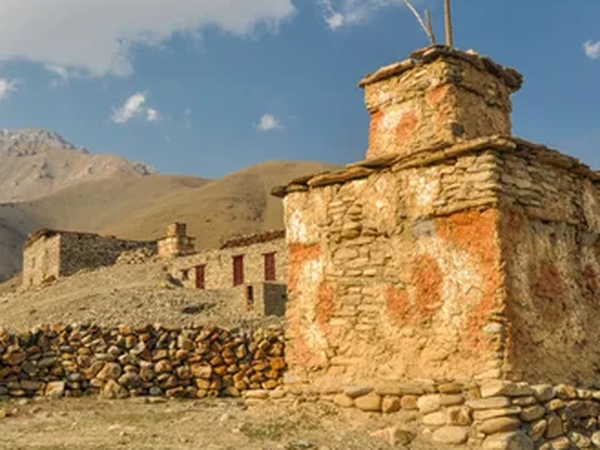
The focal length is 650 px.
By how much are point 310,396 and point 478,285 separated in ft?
9.24

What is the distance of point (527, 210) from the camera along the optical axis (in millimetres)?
8466

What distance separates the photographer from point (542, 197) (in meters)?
8.71

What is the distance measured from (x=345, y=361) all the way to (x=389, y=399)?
3.79 feet

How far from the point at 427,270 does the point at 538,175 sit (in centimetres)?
196

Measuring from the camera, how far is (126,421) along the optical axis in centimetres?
878

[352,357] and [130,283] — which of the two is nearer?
[352,357]

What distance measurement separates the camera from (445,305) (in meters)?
8.31

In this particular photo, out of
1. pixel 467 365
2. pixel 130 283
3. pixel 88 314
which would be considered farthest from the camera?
pixel 130 283

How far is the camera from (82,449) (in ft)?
22.9

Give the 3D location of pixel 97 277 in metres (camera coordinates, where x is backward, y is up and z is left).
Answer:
(-31.24, -2.62, 10.00)

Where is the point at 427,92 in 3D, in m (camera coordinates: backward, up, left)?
(-10.60, 2.14, -2.04)

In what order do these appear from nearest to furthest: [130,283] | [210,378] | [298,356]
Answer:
[298,356]
[210,378]
[130,283]

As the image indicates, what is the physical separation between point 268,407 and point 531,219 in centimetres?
446

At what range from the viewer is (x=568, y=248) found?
908 cm

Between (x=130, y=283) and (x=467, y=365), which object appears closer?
(x=467, y=365)

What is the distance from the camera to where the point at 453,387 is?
7672 millimetres

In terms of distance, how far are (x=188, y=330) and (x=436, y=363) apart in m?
5.25

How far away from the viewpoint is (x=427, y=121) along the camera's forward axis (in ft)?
34.5

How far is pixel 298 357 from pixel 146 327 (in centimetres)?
341

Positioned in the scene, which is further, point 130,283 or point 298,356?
point 130,283

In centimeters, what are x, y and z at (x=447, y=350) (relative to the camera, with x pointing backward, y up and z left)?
(-818, -158, -184)

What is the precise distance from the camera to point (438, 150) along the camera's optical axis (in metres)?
8.68
